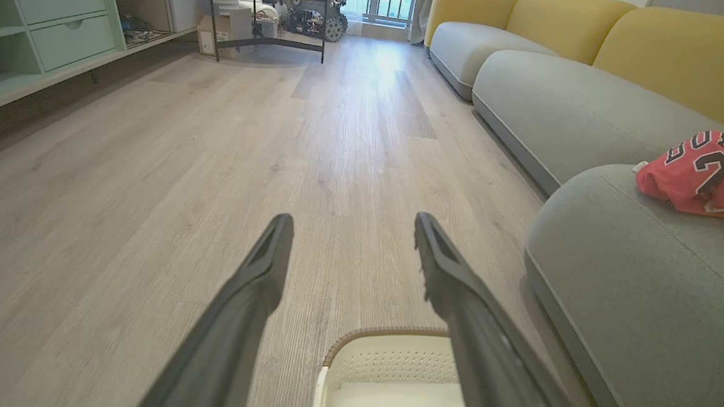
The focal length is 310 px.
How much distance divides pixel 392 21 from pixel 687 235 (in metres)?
3.750

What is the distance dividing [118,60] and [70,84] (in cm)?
43.5

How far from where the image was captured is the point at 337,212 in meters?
0.901

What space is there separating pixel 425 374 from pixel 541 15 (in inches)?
98.59

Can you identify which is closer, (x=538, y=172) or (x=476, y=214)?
(x=476, y=214)

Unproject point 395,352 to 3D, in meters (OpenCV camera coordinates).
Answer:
(0.050, 0.224, 0.472)

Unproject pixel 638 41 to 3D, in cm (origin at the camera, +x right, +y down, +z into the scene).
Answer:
(129.0, -75.5, 132.6)

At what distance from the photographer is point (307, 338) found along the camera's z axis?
60.1cm

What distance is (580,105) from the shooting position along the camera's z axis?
3.056 feet

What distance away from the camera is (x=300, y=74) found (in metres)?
1.909

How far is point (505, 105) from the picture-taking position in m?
1.328

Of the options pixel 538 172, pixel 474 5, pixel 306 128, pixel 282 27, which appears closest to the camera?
pixel 538 172

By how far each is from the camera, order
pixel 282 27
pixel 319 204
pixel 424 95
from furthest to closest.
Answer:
pixel 282 27 → pixel 424 95 → pixel 319 204

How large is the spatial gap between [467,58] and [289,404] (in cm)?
187.7

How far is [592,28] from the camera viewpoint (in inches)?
62.31

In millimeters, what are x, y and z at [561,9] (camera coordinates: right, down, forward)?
(1275, -1236, 1832)

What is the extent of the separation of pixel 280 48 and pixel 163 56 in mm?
849

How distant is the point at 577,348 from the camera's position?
0.540 meters

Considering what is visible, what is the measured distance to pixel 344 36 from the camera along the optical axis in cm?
318.3

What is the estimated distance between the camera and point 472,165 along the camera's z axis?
4.031 ft

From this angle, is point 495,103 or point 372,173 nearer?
point 372,173

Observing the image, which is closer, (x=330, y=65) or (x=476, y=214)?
(x=476, y=214)

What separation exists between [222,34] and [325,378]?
7.006 ft
